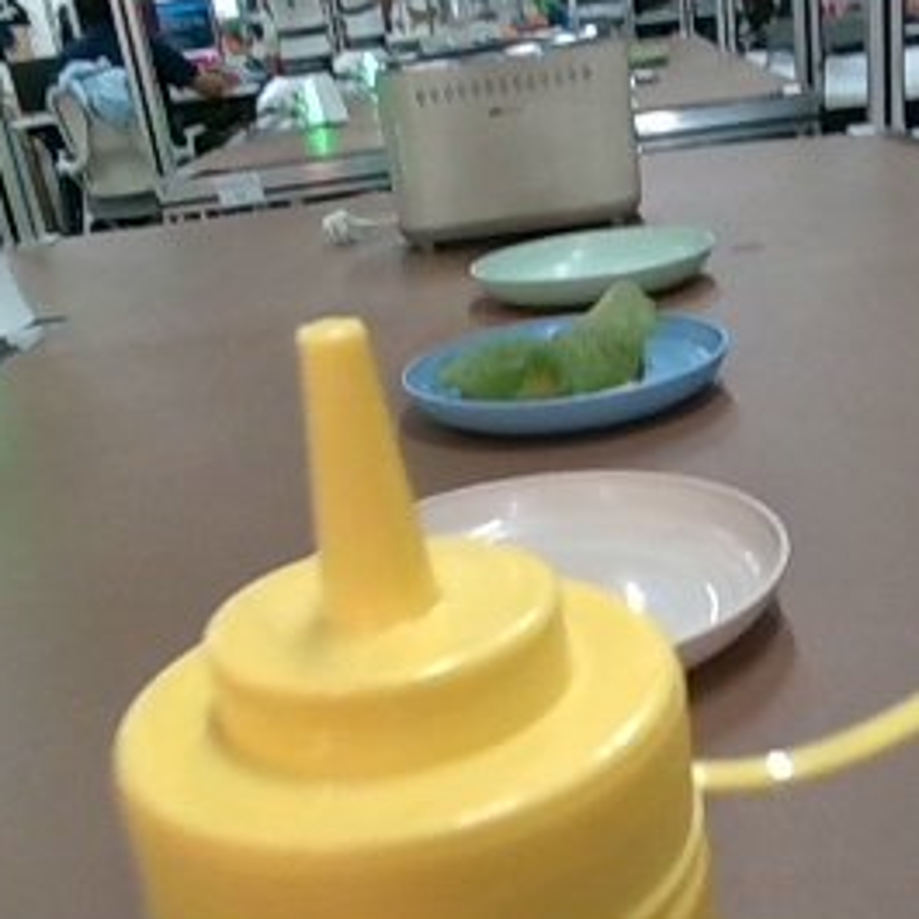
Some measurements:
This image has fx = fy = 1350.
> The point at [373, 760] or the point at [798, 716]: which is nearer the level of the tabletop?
point at [798, 716]
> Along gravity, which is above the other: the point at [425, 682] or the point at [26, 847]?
point at [425, 682]
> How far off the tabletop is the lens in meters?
0.228
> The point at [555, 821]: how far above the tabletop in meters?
0.158
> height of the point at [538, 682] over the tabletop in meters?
0.167
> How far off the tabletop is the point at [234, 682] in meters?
0.171
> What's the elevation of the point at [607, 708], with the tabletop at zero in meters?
0.163
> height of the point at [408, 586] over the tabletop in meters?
0.175
